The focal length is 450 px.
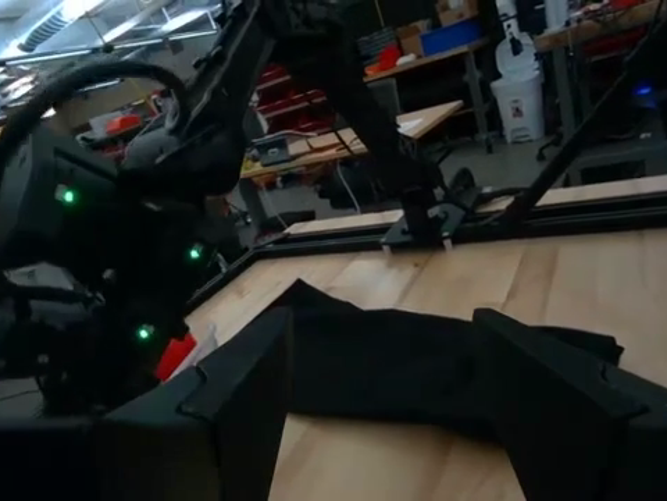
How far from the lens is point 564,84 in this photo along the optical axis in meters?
2.029

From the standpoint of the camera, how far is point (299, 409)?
0.449 m

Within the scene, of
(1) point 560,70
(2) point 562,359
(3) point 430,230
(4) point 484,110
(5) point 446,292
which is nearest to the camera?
(2) point 562,359

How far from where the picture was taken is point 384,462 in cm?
36.6

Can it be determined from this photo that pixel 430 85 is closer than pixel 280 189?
No

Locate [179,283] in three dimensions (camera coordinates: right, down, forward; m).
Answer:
(-0.102, 0.022, 0.301)

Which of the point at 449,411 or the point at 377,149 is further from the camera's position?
the point at 377,149

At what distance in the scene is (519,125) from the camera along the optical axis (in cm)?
424.1

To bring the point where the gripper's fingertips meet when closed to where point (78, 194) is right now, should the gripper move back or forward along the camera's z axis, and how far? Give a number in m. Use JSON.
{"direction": "forward", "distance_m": 0.138}

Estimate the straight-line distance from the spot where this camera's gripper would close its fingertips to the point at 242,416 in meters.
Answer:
0.048

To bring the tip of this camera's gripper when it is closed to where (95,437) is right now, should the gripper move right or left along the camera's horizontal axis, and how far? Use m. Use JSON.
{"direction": "left", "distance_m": 0.032}

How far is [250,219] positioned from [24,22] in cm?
370.2

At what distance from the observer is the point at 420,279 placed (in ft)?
2.097

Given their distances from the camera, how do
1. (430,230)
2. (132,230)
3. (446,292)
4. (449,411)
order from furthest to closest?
1. (430,230)
2. (446,292)
3. (449,411)
4. (132,230)

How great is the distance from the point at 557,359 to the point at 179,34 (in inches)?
231.26

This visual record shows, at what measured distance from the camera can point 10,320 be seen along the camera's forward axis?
24.6cm

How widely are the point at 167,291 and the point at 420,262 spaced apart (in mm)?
458

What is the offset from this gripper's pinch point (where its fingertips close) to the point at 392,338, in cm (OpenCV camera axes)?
(5.3, 7.8, 38.8)

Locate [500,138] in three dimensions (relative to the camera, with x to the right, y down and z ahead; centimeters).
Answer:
(175.6, -117.0, 467.1)

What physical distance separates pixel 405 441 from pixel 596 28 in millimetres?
2268

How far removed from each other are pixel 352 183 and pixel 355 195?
8.1cm

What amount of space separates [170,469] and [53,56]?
622.0 cm

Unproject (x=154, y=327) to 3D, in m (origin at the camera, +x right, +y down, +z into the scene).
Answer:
(-0.116, 0.050, 0.294)

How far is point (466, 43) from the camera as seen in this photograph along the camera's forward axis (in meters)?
4.602

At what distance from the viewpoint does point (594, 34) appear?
198.8cm

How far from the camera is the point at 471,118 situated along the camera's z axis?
4.814 meters

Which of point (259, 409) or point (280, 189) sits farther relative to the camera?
point (280, 189)
